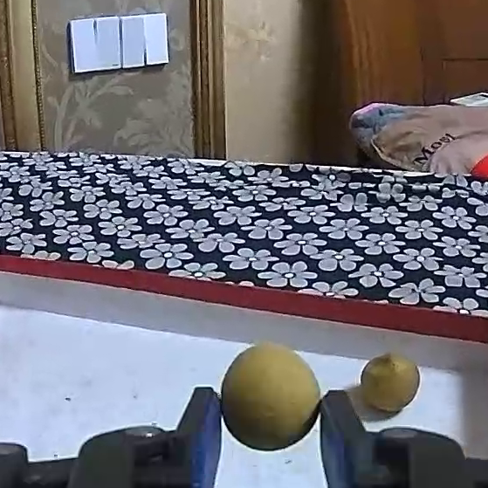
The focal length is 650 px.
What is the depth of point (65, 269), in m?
0.38
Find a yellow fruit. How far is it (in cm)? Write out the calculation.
Location: (271, 395)
Edge pixels: (270, 344), (270, 450)
Size in pixels = 450 - 344 = 106 px
True size: about 2.3 cm
Depth = focal length * true size / size in pixels = 650 * 2.3 / 106 = 14.1 cm
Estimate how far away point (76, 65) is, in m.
1.03
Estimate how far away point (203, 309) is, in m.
0.36
